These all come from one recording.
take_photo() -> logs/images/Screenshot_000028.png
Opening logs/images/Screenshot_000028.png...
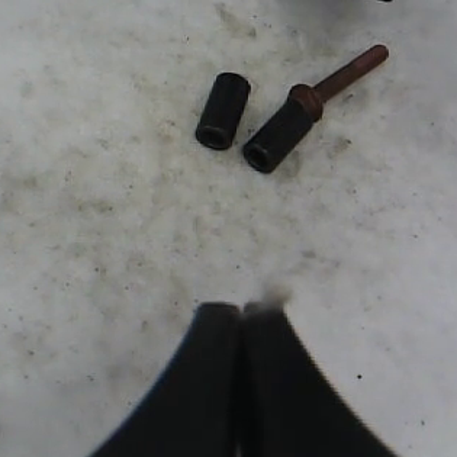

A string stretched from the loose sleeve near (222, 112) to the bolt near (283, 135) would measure 3.0 centimetres.
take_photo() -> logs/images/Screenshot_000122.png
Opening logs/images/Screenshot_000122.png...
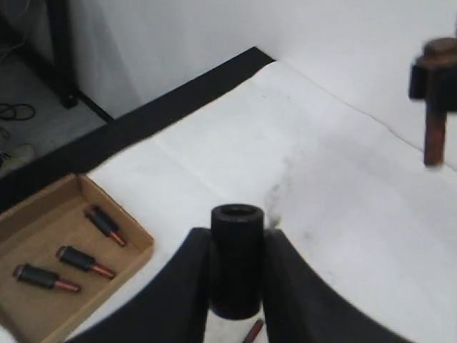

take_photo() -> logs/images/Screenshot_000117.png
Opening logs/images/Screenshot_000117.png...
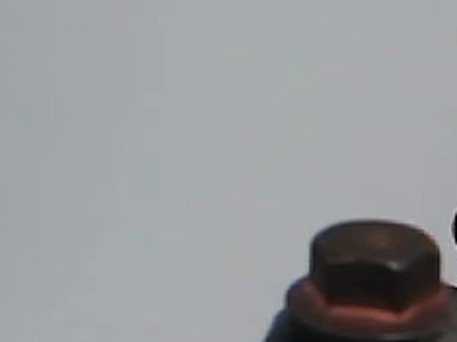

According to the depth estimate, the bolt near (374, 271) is 10.2 centimetres from the camera.
